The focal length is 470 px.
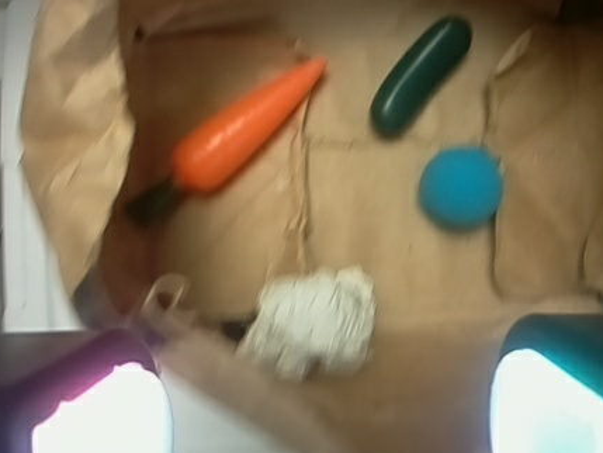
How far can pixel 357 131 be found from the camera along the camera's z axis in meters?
0.253

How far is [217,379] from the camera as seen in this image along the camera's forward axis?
0.139 meters

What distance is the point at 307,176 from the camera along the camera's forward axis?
254 millimetres

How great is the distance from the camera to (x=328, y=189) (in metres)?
0.253

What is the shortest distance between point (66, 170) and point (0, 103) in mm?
163

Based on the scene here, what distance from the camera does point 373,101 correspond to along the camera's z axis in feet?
0.798

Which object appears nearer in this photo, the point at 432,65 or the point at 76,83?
the point at 76,83

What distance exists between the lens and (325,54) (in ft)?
0.829

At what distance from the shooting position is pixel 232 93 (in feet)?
0.835

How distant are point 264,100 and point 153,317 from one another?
0.143 meters

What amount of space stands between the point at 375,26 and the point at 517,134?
0.323 ft

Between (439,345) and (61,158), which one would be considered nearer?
(61,158)

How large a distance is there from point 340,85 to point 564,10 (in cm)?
13.0

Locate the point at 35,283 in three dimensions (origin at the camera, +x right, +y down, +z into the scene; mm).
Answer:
(-150, 33, 260)

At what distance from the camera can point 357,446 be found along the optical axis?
14.5cm

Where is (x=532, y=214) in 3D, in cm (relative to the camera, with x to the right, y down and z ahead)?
(12.4, -0.6, 24.4)

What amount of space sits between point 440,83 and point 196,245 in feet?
0.528

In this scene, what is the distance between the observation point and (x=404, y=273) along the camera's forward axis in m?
0.250

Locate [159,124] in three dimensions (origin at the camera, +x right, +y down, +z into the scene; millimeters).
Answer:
(-80, -57, 256)

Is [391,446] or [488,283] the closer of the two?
[391,446]
